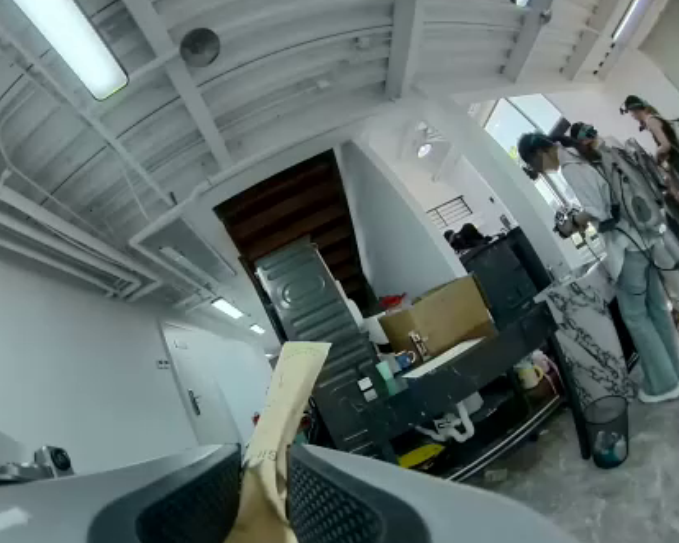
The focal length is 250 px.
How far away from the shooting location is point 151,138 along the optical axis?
134.9 centimetres

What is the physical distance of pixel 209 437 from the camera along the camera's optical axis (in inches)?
84.50

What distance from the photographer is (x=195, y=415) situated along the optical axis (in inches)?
84.10

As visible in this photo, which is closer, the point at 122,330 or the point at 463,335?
the point at 463,335

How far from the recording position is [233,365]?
4.046 metres

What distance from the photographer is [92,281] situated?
1.478m

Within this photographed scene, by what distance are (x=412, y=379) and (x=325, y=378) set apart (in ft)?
2.527

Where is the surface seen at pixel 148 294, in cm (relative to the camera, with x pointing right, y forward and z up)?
(-234.0, 246.8, -19.5)

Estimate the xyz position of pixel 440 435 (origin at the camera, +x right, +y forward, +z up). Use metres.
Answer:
(0.661, 1.293, -0.931)

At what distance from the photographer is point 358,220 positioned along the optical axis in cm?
285.2

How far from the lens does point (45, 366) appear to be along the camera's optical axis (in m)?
0.747

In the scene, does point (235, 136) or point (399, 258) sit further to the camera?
point (399, 258)

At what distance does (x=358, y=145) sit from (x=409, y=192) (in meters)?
0.628

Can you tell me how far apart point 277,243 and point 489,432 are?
2.353 metres

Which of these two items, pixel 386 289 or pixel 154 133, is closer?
pixel 154 133

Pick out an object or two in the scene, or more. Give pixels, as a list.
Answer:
- tan box (286,396)

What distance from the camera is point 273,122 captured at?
75.13 inches

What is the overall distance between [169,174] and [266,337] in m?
3.731
